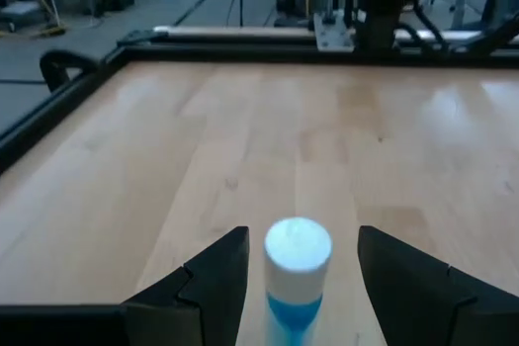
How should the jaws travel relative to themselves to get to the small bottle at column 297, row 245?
left by 0.2 cm; down by 0.1 cm; back by 0.4 cm
